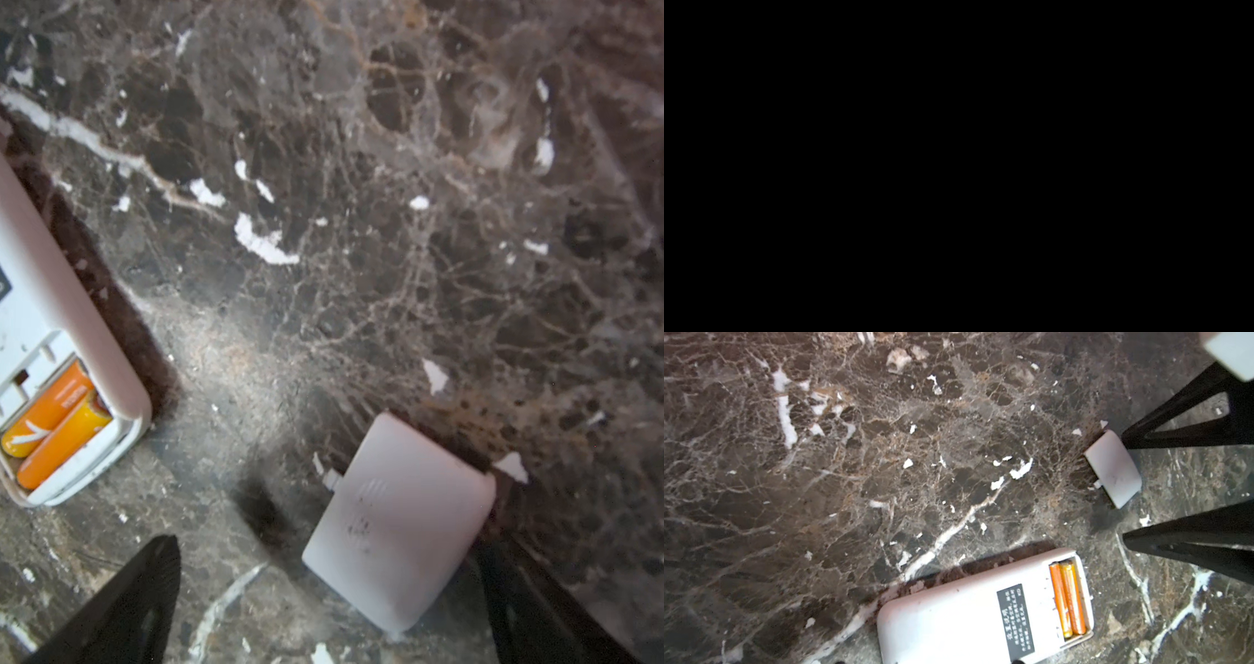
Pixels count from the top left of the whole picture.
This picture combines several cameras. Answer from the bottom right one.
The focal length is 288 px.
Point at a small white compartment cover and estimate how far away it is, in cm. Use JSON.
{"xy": [1113, 470], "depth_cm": 21.4}
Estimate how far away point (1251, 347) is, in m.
0.104
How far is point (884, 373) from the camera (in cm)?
16.9
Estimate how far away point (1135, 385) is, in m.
0.238
